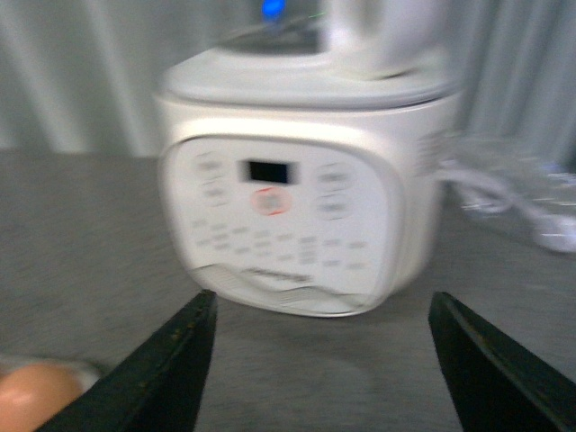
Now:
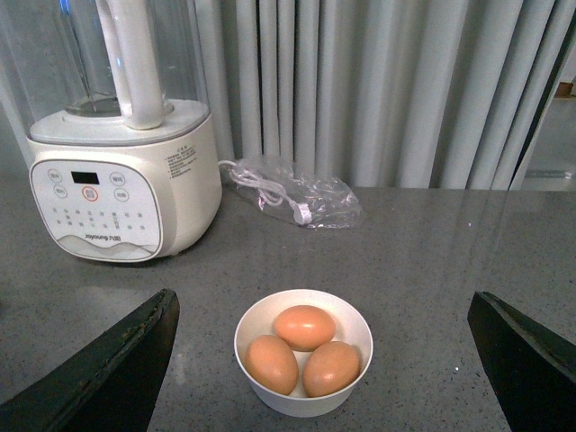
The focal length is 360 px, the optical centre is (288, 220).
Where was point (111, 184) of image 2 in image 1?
[319, 187]
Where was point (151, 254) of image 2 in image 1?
[358, 308]
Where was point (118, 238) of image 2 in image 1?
[305, 278]
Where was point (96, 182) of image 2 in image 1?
[291, 180]
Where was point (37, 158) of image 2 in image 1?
[180, 133]
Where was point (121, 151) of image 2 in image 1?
[347, 121]
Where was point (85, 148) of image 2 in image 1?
[274, 114]
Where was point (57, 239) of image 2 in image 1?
[190, 269]
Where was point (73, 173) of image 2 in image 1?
[248, 162]
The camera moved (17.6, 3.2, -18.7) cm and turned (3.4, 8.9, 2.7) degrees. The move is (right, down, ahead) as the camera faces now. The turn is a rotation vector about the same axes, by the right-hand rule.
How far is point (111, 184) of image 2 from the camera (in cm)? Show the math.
Same point in image 1: (319, 187)
Lens distortion: small
With the camera's turn undone = (319, 187) rotated by (-3.4, -8.9, -2.7) degrees = (262, 208)
Shift in x = 262 − 111 = 151 px
Pixels from centre = 262 − 288 = -26 px
Depth = (focal length × move right − pixels from centre × move ahead) / shift = (360 × 17.6 − (-26) × (-18.7)) / 151 = (6336 − 486.2) / 151 = 5849.8 / 151 = 38.7 cm
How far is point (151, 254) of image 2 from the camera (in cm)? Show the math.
Same point in image 1: (358, 308)
Lens distortion: small
With the camera's turn undone = (358, 308) rotated by (-3.4, -8.9, -2.7) degrees = (306, 327)
Shift in x = 306 − 151 = 155 px
Pixels from centre = 306 − 288 = 18 px
Depth = (focal length × move right − pixels from centre × move ahead) / shift = (360 × 17.6 − 18 × (-18.7)) / 155 = (6336 − (-336.6)) / 155 = 6672.6 / 155 = 43.0 cm
